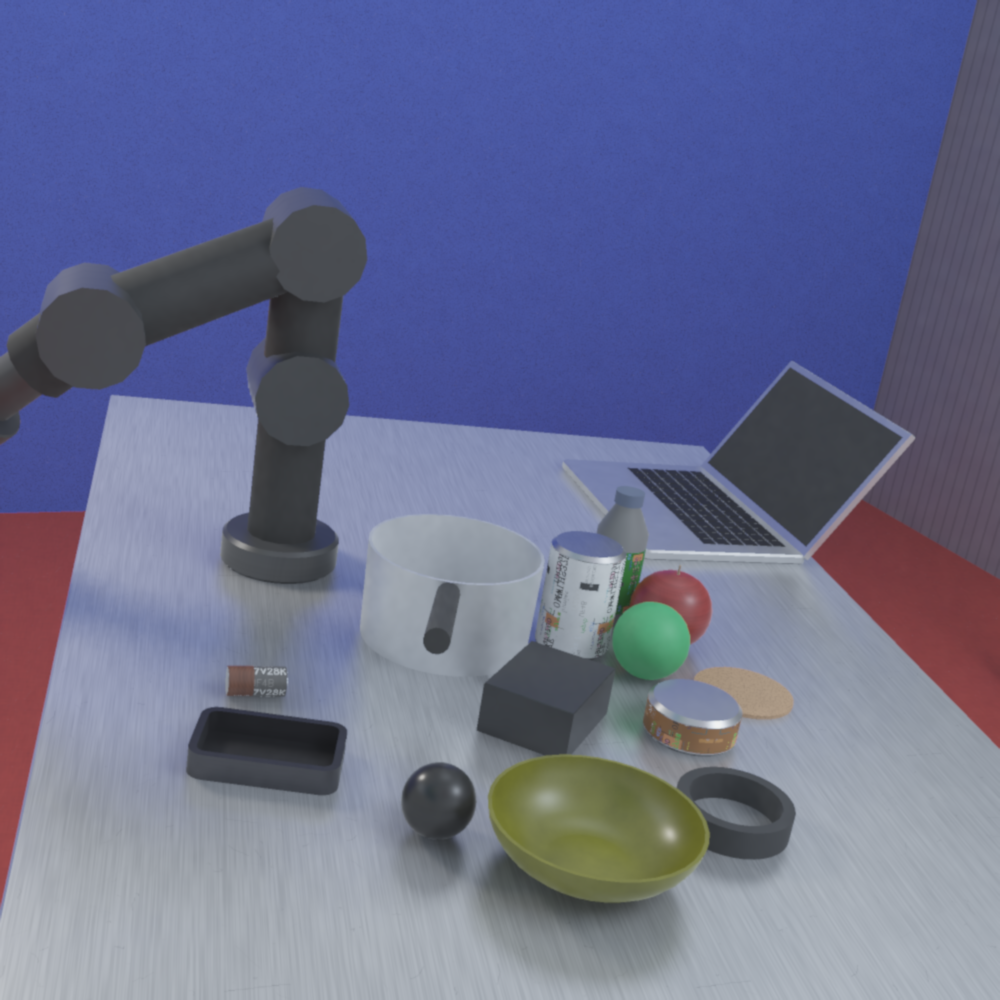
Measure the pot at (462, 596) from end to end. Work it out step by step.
Actual size ≈ 16.2 cm
Edge pixels: (364, 584), (534, 606)
Apparent size = sqrt((534 - 364)^2 + (606 - 584)^2) = 171 px
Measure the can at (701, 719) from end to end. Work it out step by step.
Actual size ≈ 8.2 cm
Edge pixels: (646, 706), (738, 728)
Apparent size = sqrt((738 - 646)^2 + (728 - 706)^2) = 95 px
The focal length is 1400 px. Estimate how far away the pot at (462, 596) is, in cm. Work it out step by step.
Depth = focal length * actual size / apparent size = 1400 * 16.2 / 171 = 132.6 cm
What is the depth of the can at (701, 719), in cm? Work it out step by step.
Depth = focal length * actual size / apparent size = 1400 * 8.2 / 95 = 120.8 cm
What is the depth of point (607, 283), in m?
3.959
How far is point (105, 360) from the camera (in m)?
1.242
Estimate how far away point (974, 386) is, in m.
4.178
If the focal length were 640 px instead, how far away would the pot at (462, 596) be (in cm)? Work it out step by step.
Depth = focal length * actual size / apparent size = 640 * 16.2 / 171 = 60.6 cm
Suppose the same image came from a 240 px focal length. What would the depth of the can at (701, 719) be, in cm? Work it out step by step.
Depth = focal length * actual size / apparent size = 240 * 8.2 / 95 = 20.7 cm
